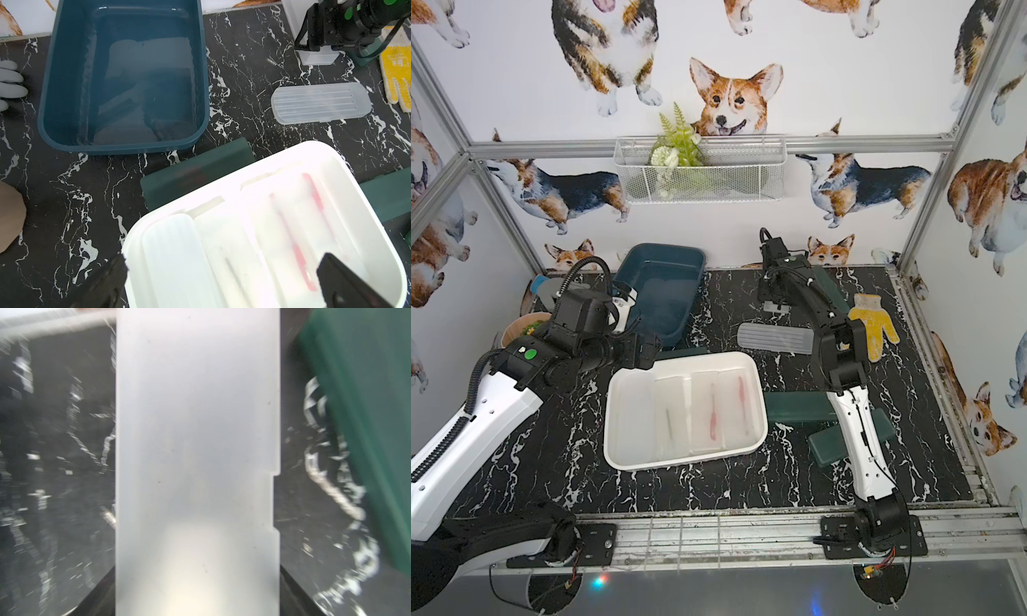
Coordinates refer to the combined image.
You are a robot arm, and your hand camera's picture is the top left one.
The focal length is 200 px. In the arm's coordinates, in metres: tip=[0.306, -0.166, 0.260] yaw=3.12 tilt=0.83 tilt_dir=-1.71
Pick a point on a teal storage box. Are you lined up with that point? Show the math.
Teal storage box: pixel (71, 72)
Spot straight below the gripper: (205, 240)
Gap right in the image ≈ -0.247 m
Gap up in the image ≈ 0.261 m
Image right, in the arm's axes = (cos(yaw), sin(yaw)) = (cos(3.12), sin(3.12)) = (-1.000, 0.022)
Image up, in the arm's axes = (-sin(yaw), cos(yaw)) = (-0.022, -1.000)
Move = gap right * image right + gap up * image up = -0.247 * (-1.000, 0.022) + 0.261 * (-0.022, -1.000) = (0.241, -0.266) m
Goal = tip + move = (0.306, -0.166) + (0.241, -0.266) = (0.547, -0.432) m
Length of the move = sqrt(0.241^2 + (-0.266)^2) = 0.359 m
Lined up (within 0.02 m)? 0.359 >= 0.02, so no
